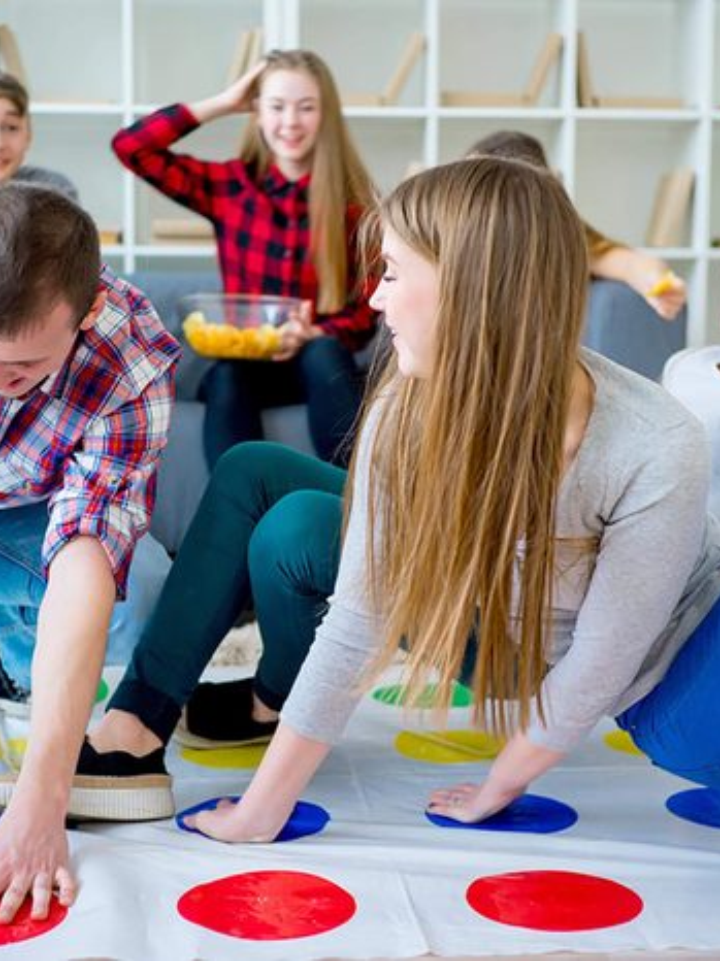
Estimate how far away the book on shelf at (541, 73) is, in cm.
412.3
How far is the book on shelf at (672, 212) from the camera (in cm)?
418.0
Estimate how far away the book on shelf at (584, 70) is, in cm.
414.1
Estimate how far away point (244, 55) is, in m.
4.16
